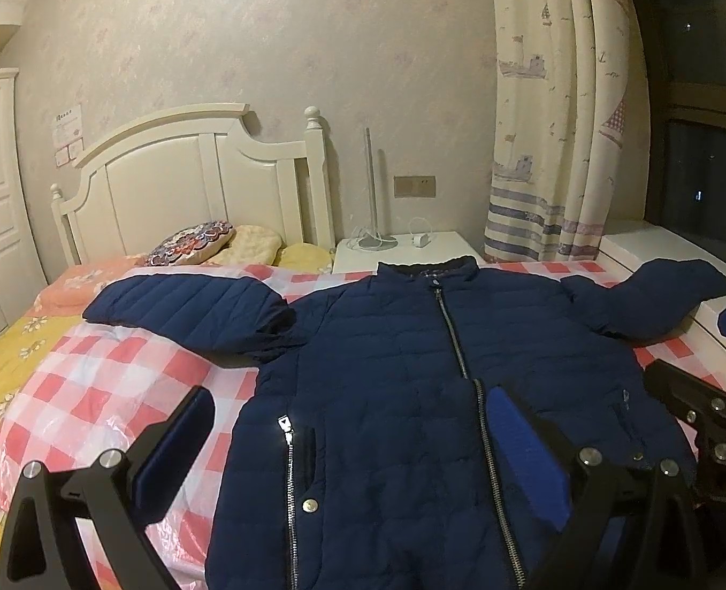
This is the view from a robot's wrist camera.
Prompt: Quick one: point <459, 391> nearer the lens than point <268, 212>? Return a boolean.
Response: true

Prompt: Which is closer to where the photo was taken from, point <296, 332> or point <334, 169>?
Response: point <296, 332>

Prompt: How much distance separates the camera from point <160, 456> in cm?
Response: 7.1

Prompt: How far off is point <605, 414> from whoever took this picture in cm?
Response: 28.5

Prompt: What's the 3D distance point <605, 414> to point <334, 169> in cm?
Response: 123.0

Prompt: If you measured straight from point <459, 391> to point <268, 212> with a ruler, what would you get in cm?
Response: 115.6

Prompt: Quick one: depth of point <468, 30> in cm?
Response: 99.5

